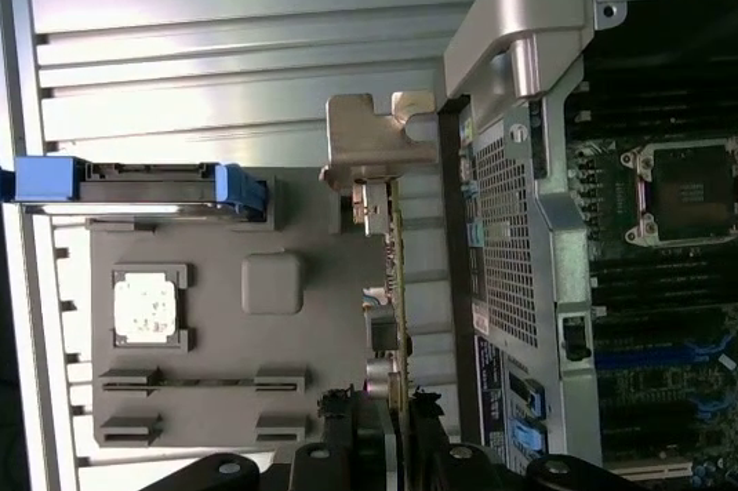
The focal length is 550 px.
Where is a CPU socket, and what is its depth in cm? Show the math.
Pixel: (695, 188)
Endpoints: (688, 142), (695, 244)
Span in pixels = sqrt((695 - 688)^2 + (244 - 142)^2) = 102 px
Real span ≈ 7.4 cm
Depth = focal length * real span / span in pixels = 550 * 7.4 / 102 = 39.9 cm
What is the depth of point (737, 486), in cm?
39.6
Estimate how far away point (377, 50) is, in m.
0.404
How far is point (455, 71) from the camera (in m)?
0.324
